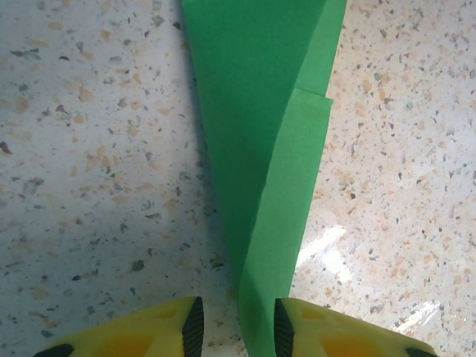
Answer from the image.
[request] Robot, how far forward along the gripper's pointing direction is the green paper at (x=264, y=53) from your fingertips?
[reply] 3.5 cm.
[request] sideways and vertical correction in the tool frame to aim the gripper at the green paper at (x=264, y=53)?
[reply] 0.7 cm right, 6.8 cm up.
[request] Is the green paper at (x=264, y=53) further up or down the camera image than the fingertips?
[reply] Up.
